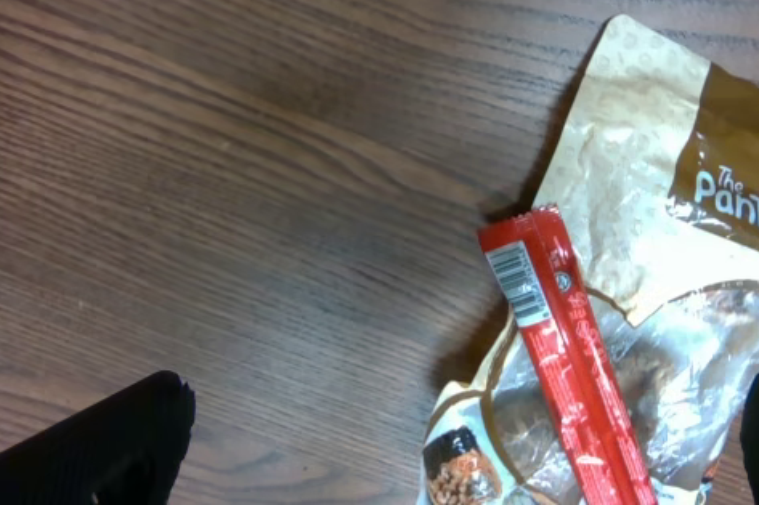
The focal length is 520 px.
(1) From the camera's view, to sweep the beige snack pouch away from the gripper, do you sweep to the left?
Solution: no
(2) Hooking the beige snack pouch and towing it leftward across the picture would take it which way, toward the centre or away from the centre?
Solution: toward the centre
